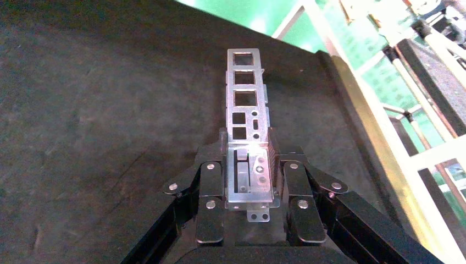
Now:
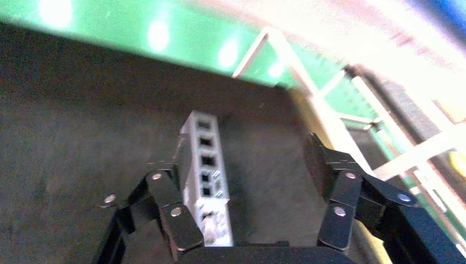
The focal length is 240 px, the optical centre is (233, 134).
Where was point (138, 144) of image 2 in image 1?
[174, 92]
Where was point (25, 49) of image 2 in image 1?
out of view
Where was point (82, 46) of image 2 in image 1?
out of view
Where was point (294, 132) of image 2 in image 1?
[337, 101]
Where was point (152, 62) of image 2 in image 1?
[190, 10]
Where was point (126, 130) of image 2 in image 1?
[161, 76]
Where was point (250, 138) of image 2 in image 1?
[291, 102]
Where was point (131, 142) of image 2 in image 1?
[166, 88]
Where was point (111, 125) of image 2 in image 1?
[146, 69]
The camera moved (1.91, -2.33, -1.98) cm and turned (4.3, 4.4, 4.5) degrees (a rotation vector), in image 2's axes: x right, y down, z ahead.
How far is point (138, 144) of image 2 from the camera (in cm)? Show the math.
Match in image 1: (174, 92)
Lens distortion: small
Corrected for the turn = (174, 92) rotated by (-4.3, -4.4, -4.5) degrees = (152, 115)
Disparity in y = 115 − 144 = -29 px
Pixels from centre = 115 − 134 = -19 px
Depth = (focal length × move down − pixels from centre × move ahead) ÷ disparity = (240 × (-2.33) − (-19) × (-1.98)) ÷ (-29) = (-559.2 − 37.62) ÷ (-29) = -596.82 ÷ (-29) = 20.6 cm
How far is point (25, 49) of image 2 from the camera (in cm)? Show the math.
Match in image 1: out of view, so can't triangulate
Estimated depth ≈ 20.2 cm
